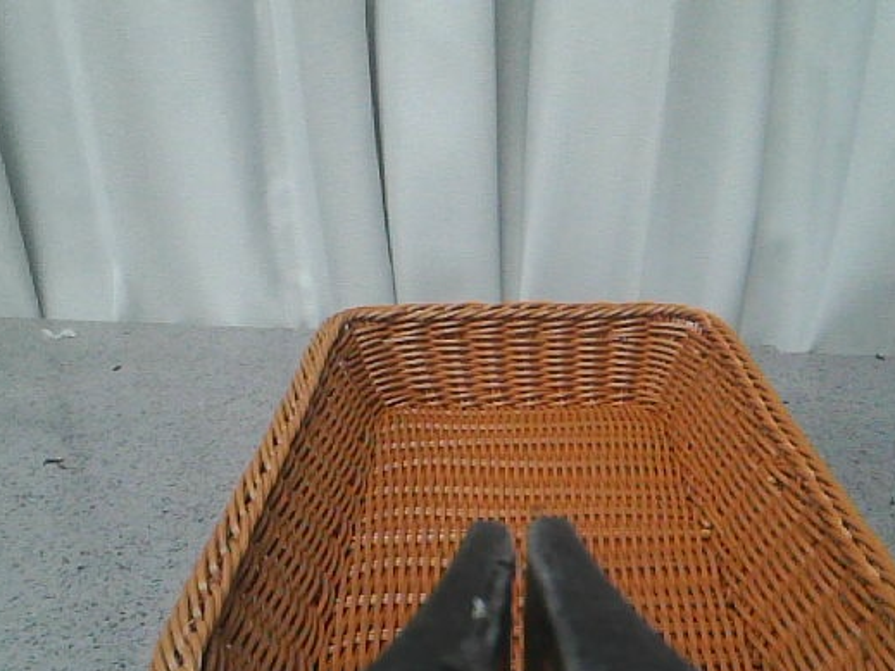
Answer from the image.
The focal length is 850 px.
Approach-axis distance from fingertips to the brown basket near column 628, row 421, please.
approximately 364 millimetres
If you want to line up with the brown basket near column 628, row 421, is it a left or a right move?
right
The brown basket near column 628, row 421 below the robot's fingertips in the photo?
no
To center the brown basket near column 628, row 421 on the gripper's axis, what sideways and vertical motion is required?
right 72 millimetres and down 128 millimetres
